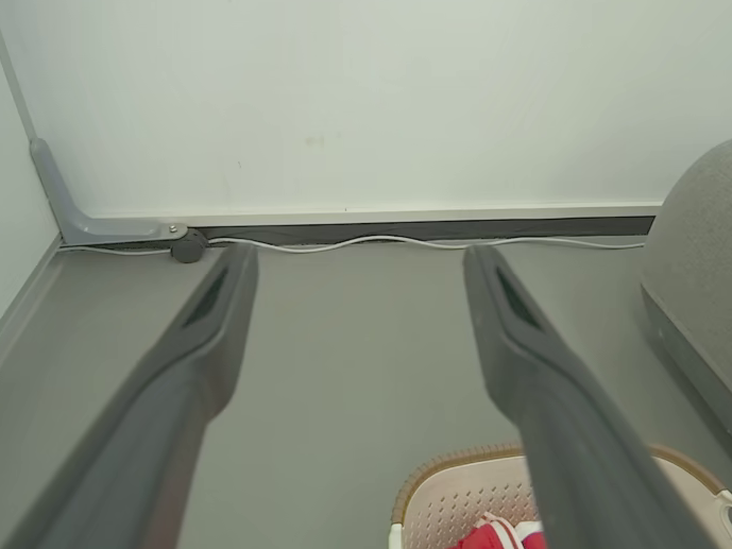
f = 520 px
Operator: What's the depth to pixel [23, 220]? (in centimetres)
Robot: 69.8 centimetres
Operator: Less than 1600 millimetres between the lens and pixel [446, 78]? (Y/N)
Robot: Y
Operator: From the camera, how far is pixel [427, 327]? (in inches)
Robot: 30.5 inches
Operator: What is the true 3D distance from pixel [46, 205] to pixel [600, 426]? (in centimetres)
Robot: 87.2 centimetres
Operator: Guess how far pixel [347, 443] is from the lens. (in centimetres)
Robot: 62.8 centimetres
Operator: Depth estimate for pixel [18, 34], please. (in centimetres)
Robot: 63.5 centimetres
